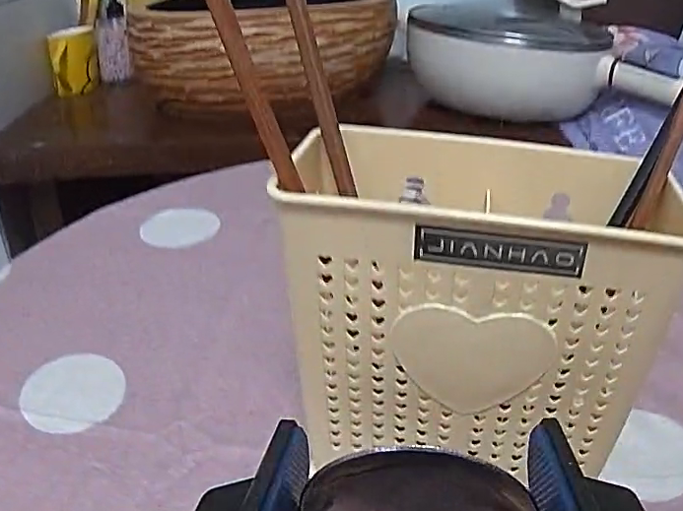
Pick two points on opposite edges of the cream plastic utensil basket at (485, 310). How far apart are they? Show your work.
Actual span ≈ 13.0 cm
Opposite edges: (288, 293), (670, 317)
Span in the image = √((670 − 288)² + (317 − 293)²) = 383 px
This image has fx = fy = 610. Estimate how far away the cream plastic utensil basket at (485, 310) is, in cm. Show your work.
Depth = focal length × actual span ÷ span in the image = 610 × 13.0 ÷ 383 = 20.7 cm
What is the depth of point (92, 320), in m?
0.371
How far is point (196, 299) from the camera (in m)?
0.400
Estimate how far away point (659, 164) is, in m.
0.220
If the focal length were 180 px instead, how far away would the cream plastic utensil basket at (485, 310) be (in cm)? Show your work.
Depth = focal length × actual span ÷ span in the image = 180 × 13.0 ÷ 383 = 6.1 cm
